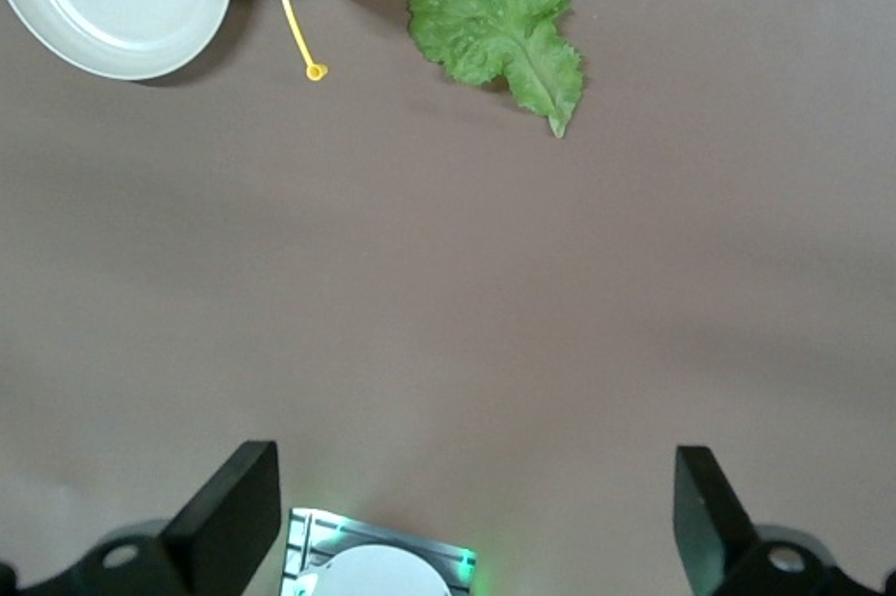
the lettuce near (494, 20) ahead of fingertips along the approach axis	0.381 meters.
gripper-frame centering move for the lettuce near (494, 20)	0.011 meters left, then 0.168 meters up.
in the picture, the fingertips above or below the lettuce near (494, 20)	Below.
